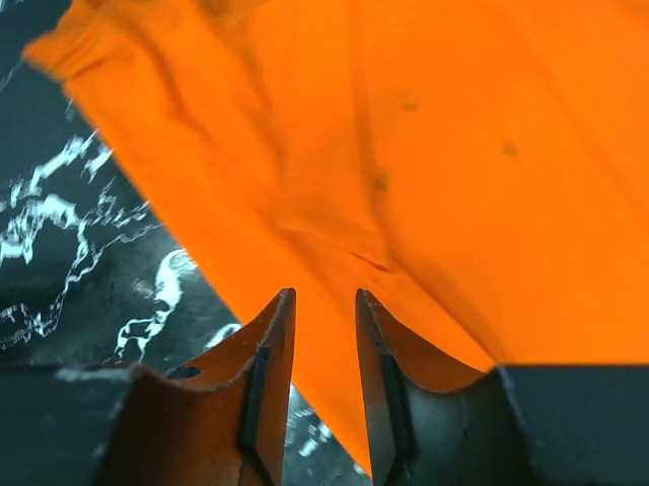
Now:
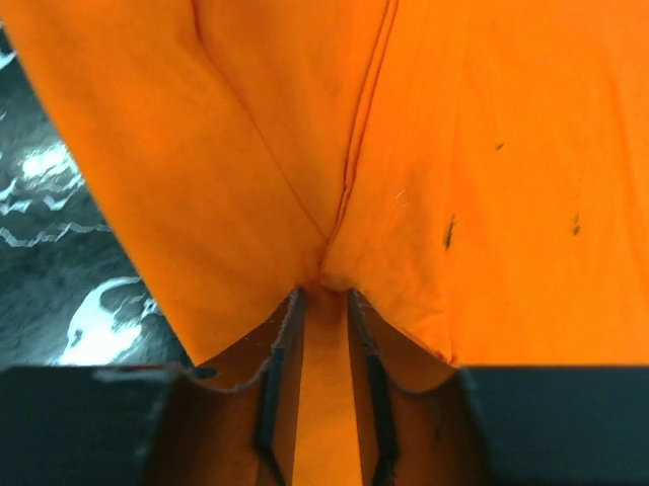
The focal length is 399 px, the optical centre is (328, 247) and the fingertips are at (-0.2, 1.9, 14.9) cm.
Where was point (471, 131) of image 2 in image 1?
[375, 102]
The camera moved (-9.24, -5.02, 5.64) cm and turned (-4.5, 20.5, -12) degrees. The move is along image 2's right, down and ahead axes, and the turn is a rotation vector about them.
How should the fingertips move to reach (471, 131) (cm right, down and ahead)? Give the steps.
In image 1: (375, 102)
Lens distortion: small
Corrected for the turn = (375, 102) rotated by (4.5, -20.5, 12) degrees = (265, 62)
Parallax in x = 265 - 471 = -206 px
Pixels from centre = 265 - 328 = -63 px
Depth = (focal length * move right - pixels from centre * move ahead) / parallax = (399 * (-9.24) - (-63) * 5.64) / (-206) = (-3686.76 - (-355.32)) / (-206) = -3331.44 / (-206) = 16.2 cm
Right of the camera = (x - centre x) * depth / focal length = (471 - 328) * 16.2 / 399 = 5.8 cm
Down from the camera = (y - centre y) * depth / focal length = (131 - 247) * 16.2 / 399 = -4.7 cm
From the fingertips = (right, down, depth) - fingertips = (5.8, -4.7, 16.2) - (-0.2, 1.9, 14.9) = (6.0, -6.6, 1.3) cm
Between the fingers? no
